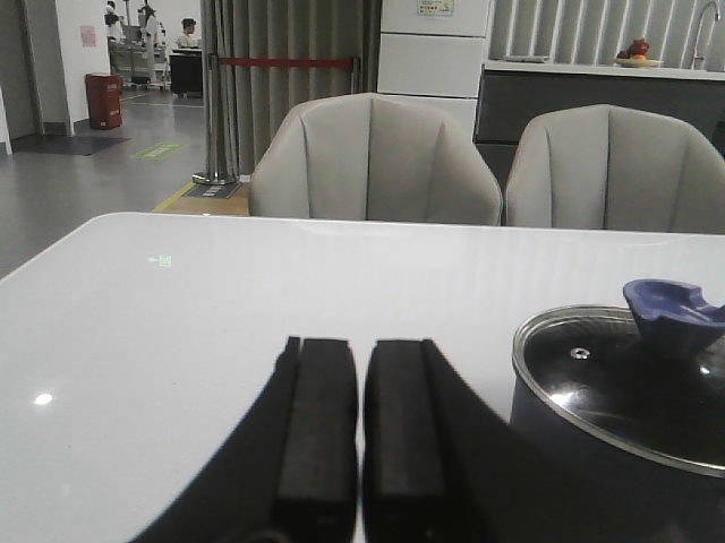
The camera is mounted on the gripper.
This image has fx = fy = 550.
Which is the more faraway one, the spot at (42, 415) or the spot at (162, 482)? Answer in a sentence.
The more distant is the spot at (42, 415).

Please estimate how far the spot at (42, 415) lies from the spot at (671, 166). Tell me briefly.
Estimated: 116.0 cm.

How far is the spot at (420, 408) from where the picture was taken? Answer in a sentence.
The depth is 9.2 cm.

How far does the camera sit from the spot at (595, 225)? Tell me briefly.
118.4 cm or so.

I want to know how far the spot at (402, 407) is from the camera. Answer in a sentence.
The depth is 9.3 cm.

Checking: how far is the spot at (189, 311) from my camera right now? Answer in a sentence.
That's 57.2 cm.

